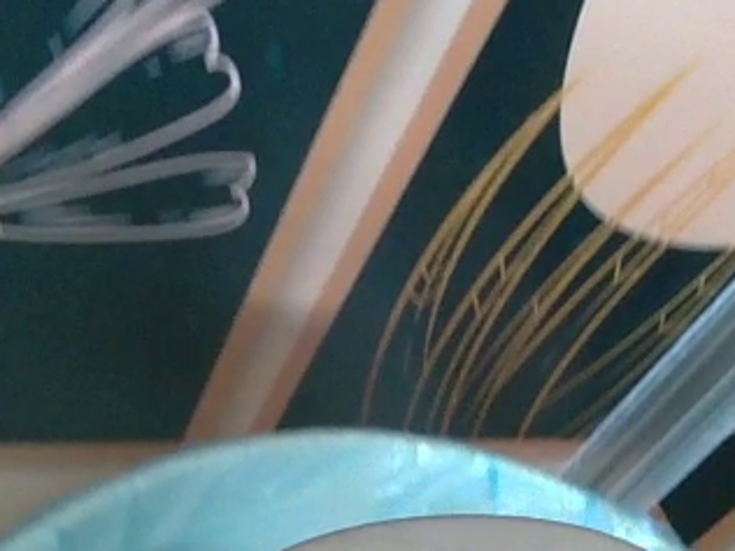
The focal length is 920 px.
<question>Let me know the depth of the surface at <124, 222>.</question>
<answer>331 mm</answer>
<question>Let me know the depth of the surface at <650, 396>.</question>
<answer>517 mm</answer>
<question>Let me know the depth of the surface at <454, 31>.</question>
<answer>308 mm</answer>
<question>Let me know the depth of the surface at <512, 196>.</question>
<answer>375 mm</answer>
